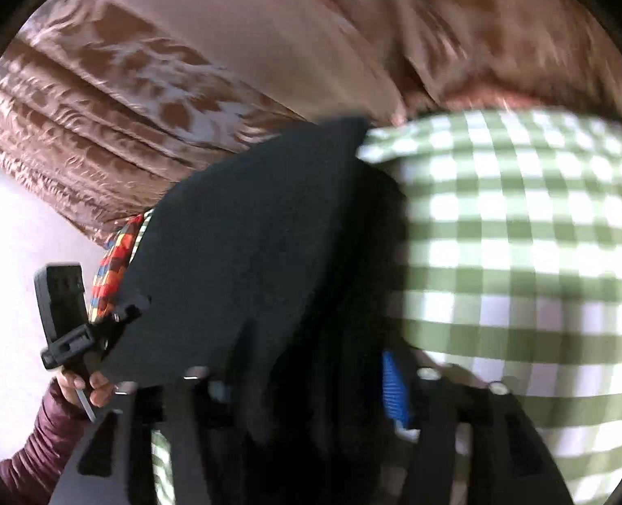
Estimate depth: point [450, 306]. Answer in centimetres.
It's 9.8 cm away.

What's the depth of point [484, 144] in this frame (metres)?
Depth: 0.118 m.

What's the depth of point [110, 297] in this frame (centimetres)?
About 48.5 cm.

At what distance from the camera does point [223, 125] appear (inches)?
I'd estimate 9.9 in.

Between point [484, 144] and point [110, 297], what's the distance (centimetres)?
That's roughly 74.6 cm.

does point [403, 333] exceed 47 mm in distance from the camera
Yes.

